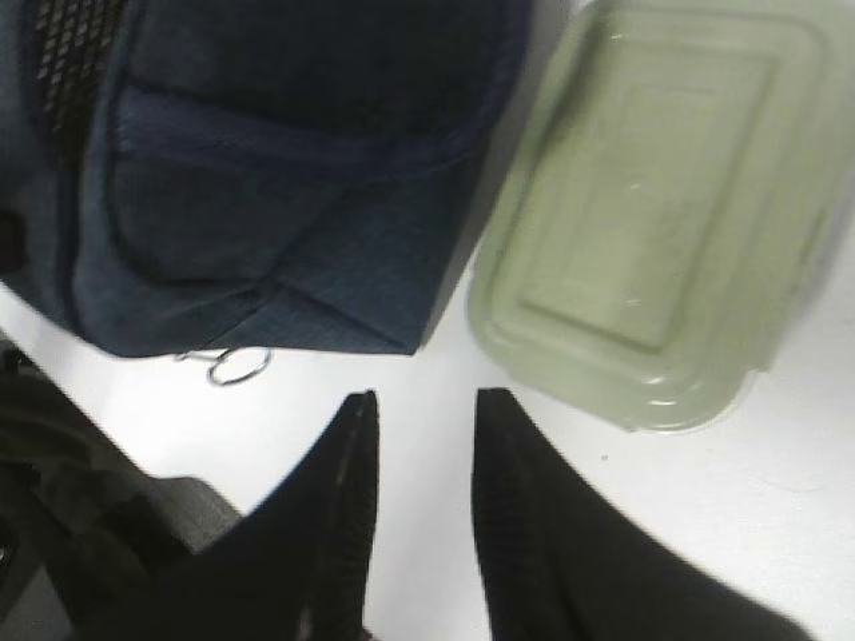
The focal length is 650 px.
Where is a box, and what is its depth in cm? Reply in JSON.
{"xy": [653, 229], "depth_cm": 20.7}
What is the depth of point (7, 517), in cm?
46.1
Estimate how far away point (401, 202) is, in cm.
25.2
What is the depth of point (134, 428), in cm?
44.7
